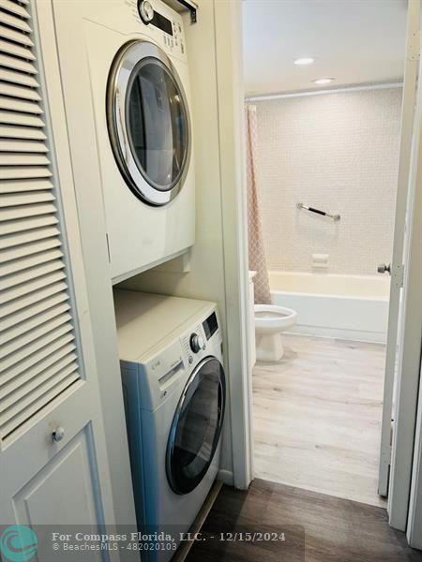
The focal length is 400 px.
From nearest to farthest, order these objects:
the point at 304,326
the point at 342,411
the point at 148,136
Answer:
1. the point at 148,136
2. the point at 342,411
3. the point at 304,326

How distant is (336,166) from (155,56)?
294cm

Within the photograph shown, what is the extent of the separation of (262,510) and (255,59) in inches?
104

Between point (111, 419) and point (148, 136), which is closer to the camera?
point (111, 419)

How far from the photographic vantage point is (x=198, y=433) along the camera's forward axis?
160cm

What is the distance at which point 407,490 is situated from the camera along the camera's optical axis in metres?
1.66

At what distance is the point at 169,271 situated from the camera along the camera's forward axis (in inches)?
73.9

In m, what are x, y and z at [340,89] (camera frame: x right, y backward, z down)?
(1.20, -3.74, -1.78)

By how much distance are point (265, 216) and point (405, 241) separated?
287 cm

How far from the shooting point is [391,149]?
3.68 m

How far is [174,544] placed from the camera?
154 cm

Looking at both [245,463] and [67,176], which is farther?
[245,463]

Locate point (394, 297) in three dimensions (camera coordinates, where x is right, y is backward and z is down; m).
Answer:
(0.73, -1.62, 0.07)

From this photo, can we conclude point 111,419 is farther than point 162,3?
No

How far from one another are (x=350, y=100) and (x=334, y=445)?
10.0ft

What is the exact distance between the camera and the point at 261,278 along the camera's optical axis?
3.86 m

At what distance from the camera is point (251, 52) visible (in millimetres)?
2502

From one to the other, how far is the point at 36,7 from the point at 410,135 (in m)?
1.27

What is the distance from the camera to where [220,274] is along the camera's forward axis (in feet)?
5.75

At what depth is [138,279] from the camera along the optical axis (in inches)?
77.8

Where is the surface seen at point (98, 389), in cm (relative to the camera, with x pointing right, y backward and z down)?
(-29, -103, 28)

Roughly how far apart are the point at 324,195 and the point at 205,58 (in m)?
2.72

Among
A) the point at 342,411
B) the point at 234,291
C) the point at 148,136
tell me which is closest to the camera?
the point at 148,136
